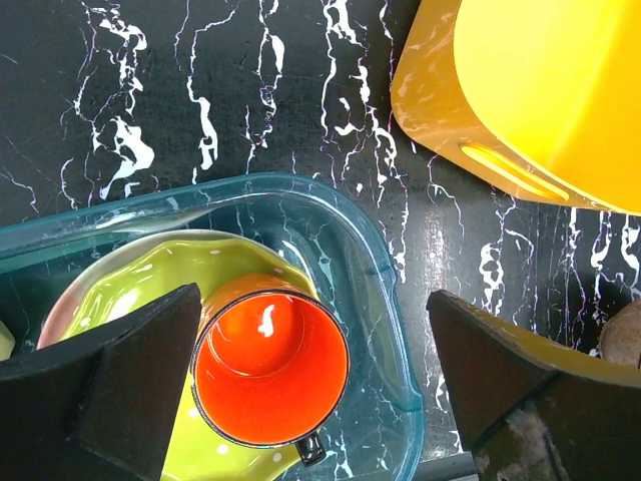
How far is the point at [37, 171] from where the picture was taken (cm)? 26.5 cm
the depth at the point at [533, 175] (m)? 0.247 m
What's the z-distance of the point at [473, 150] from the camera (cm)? 26.6 cm
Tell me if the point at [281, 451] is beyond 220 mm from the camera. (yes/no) yes
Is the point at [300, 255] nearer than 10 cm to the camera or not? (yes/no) no
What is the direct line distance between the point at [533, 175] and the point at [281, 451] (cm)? 26.7 cm
